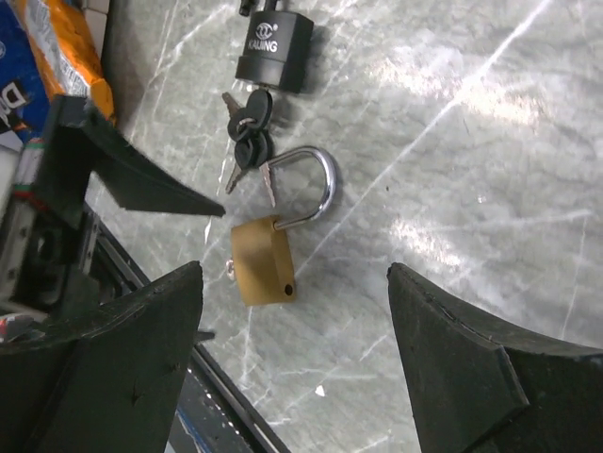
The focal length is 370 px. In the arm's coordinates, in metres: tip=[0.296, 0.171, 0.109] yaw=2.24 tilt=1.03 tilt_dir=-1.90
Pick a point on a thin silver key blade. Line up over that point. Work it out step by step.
Thin silver key blade: pixel (267, 174)
Going straight down, the gripper lands at: (410, 247)
Gap right in the image ≈ -0.122 m
Gap up in the image ≈ 0.048 m
Image right, in the arm's axes = (cos(yaw), sin(yaw)) = (cos(2.24), sin(2.24)) = (-0.620, 0.784)
Image up, in the arm's axes = (-sin(yaw), cos(yaw)) = (-0.784, -0.620)
Move = gap right · image right + gap up · image up = -0.122 · (-0.620, 0.784) + 0.048 · (-0.784, -0.620) = (0.038, -0.125) m
New position = tip + move = (0.296, 0.171) + (0.038, -0.125) = (0.334, 0.046) m
Distance to move = √(0.038² + (-0.125)²) = 0.131 m
Already lined up (within 0.02 m)? 0.131 ≥ 0.02, so no
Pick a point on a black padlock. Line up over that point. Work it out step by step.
Black padlock: pixel (273, 58)
Going straight down, the gripper lands at: (410, 247)
Gap right in the image ≈ -0.084 m
Gap up in the image ≈ 0.121 m
Image right, in the arm's axes = (cos(yaw), sin(yaw)) = (cos(2.24), sin(2.24)) = (-0.620, 0.784)
Image up, in the arm's axes = (-sin(yaw), cos(yaw)) = (-0.784, -0.620)
Move = gap right · image right + gap up · image up = -0.084 · (-0.620, 0.784) + 0.121 · (-0.784, -0.620) = (-0.043, -0.141) m
New position = tip + move = (0.296, 0.171) + (-0.043, -0.141) = (0.253, 0.030) m
Distance to move = √((-0.043)² + (-0.141)²) = 0.147 m
Already lined up (within 0.02 m)? 0.147 ≥ 0.02, so no
